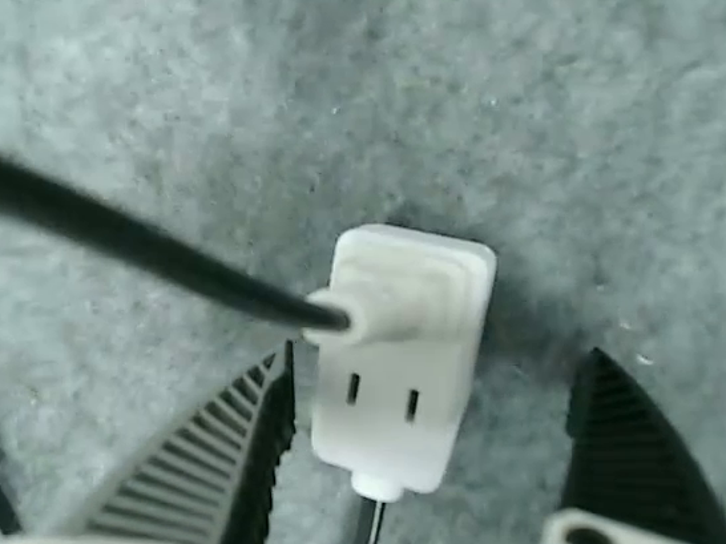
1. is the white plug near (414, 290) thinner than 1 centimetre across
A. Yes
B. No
B
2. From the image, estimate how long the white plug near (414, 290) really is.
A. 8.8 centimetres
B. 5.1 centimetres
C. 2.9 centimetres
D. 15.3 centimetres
B
